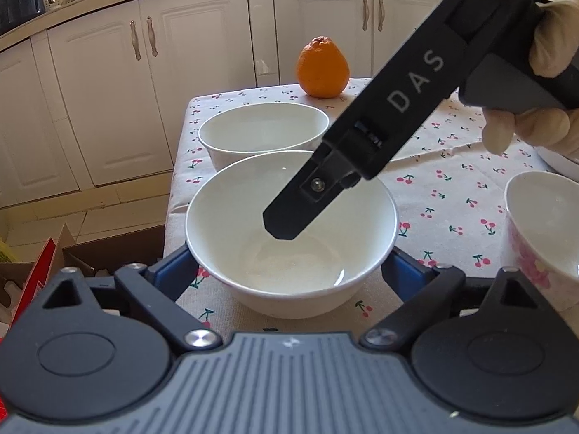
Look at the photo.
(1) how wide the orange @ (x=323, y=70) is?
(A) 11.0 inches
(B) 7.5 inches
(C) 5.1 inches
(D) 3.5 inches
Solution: D
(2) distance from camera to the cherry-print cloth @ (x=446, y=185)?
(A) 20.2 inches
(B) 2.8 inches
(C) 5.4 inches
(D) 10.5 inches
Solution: D
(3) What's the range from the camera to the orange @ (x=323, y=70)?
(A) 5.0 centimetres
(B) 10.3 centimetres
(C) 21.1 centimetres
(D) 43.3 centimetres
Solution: D
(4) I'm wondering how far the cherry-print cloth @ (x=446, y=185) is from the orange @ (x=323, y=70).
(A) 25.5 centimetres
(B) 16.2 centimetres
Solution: A
